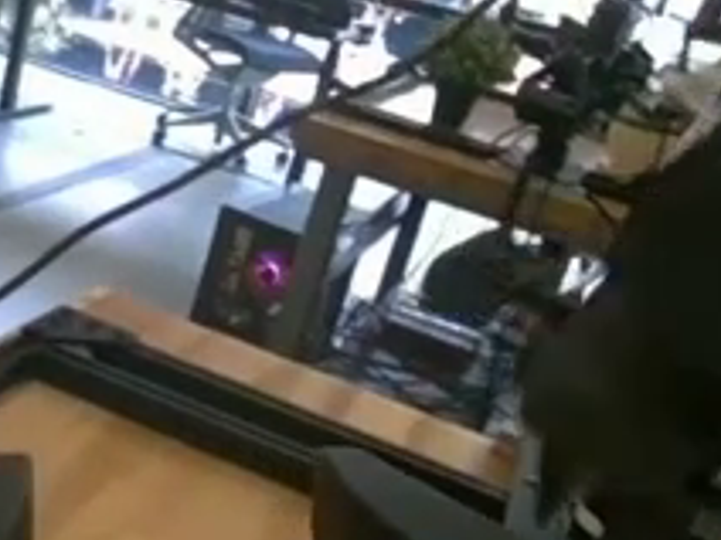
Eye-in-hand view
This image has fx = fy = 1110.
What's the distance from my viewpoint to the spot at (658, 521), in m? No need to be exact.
I'd estimate 0.63 metres.
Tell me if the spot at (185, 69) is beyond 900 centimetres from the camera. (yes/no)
No
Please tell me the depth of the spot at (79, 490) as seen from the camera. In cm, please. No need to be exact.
I'd estimate 58 centimetres.
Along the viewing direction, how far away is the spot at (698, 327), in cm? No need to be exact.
I'd say 33 centimetres.
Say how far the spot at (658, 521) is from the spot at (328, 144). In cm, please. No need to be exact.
132 centimetres
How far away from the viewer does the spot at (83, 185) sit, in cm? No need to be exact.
Around 414 centimetres.
